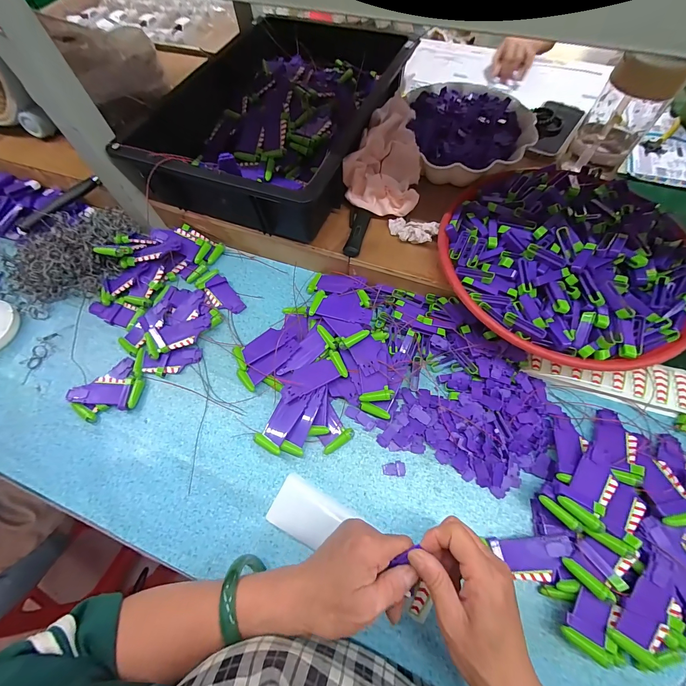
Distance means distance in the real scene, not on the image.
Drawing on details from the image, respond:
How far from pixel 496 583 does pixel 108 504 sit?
419mm

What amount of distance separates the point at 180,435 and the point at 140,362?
0.405 ft

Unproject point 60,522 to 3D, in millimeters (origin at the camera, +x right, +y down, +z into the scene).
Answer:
(-512, 324, 566)

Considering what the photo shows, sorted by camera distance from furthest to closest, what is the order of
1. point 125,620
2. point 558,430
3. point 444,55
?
point 444,55 > point 558,430 > point 125,620

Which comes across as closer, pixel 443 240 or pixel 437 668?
pixel 437 668

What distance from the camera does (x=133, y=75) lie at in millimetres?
504

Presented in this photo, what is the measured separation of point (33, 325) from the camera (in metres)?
0.482

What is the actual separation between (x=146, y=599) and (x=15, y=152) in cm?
79.4

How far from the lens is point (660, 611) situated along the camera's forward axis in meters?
0.285

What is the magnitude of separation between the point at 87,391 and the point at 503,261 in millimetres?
565

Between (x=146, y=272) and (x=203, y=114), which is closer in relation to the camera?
(x=146, y=272)

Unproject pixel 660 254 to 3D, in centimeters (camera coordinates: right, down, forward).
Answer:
(38.4, -10.7, 37.8)

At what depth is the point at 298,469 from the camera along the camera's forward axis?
1.256ft

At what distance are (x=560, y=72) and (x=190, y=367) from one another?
1.080 metres

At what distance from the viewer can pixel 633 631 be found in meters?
0.285

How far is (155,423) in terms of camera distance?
413 mm

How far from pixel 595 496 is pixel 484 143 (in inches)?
18.87

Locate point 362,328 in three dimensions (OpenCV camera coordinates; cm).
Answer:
(2.6, -2.0, 42.8)

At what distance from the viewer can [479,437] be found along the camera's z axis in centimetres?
38.0

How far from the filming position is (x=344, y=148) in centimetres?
40.0

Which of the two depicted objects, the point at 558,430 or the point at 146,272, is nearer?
the point at 558,430

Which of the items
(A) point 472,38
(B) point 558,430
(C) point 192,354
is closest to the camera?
(B) point 558,430

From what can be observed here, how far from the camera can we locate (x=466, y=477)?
37.2 cm
